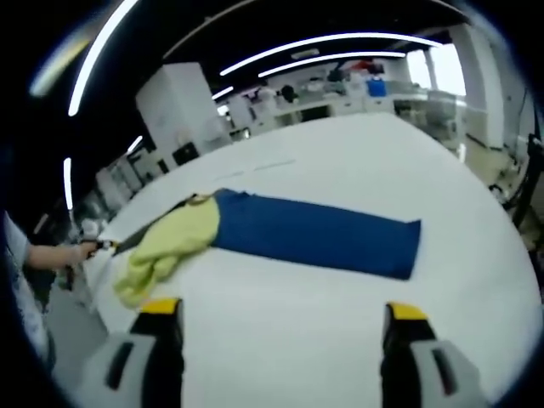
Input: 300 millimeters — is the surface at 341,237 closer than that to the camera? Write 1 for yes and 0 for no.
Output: 1
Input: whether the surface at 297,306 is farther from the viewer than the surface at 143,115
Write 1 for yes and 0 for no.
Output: 0
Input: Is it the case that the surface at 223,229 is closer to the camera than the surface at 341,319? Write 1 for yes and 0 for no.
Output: 0
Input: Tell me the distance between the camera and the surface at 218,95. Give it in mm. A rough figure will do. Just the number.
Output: 4511
